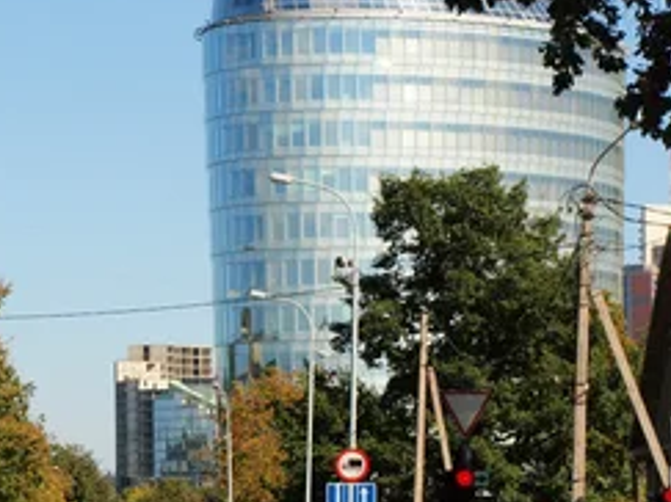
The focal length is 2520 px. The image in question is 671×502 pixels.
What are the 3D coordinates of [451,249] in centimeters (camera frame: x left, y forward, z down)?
(-309, 6766, -3)

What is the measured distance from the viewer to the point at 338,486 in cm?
5149

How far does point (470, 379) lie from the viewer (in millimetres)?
66099

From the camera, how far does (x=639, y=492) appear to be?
80.0 m

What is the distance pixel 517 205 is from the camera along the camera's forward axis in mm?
68894

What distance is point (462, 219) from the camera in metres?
67.7

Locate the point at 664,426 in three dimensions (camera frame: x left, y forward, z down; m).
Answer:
(-8.14, 63.07, 4.36)

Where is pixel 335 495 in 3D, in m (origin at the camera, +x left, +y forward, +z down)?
(0.00, 51.69, 5.01)

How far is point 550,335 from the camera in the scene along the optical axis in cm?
6742

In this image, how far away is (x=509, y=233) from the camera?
67.7m

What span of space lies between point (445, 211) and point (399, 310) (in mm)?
3220

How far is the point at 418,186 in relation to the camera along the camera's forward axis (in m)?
68.0

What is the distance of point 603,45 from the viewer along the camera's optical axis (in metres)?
35.8
